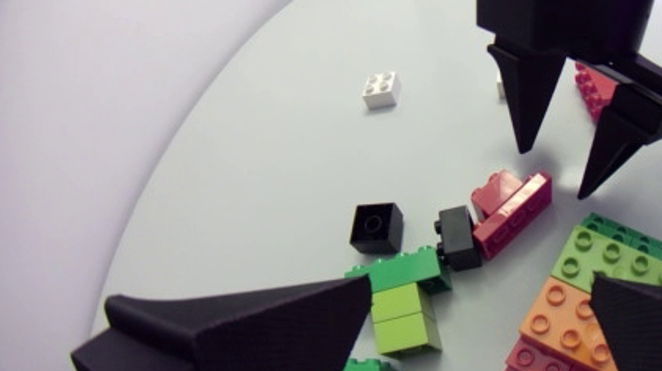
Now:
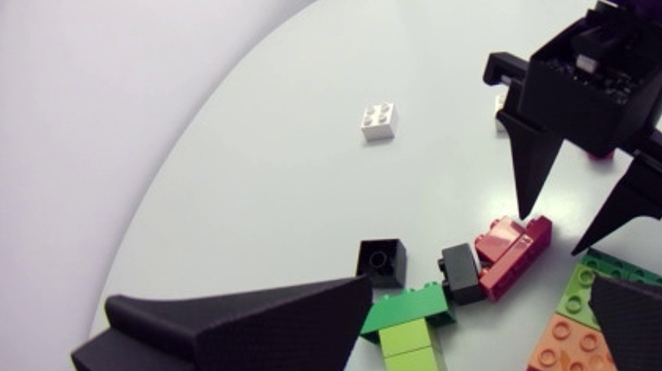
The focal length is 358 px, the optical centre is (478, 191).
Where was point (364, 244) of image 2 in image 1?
[359, 209]
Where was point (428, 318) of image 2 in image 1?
[420, 283]
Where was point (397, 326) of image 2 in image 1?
[388, 290]
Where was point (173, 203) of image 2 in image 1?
[179, 179]
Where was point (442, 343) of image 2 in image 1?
[436, 311]
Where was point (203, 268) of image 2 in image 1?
[205, 239]
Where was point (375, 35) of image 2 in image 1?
[381, 9]
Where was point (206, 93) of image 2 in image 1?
[214, 72]
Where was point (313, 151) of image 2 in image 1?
[316, 122]
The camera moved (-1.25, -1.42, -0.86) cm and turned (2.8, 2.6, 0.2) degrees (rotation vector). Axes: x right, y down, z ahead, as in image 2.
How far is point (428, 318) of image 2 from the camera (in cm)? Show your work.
Match in image 1: (420, 283)
Lens distortion: too large to triangulate
Depth by eye ≈ 21.5 cm
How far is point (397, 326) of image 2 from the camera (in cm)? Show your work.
Match in image 1: (388, 290)
Lens distortion: too large to triangulate
Depth by eye ≈ 20.7 cm
